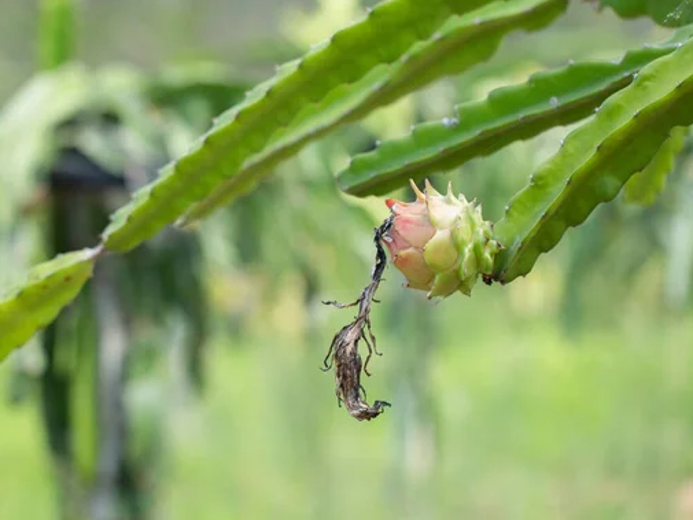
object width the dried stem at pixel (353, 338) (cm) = 1.9
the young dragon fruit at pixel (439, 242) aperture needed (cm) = 4.9
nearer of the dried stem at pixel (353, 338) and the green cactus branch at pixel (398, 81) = dried stem
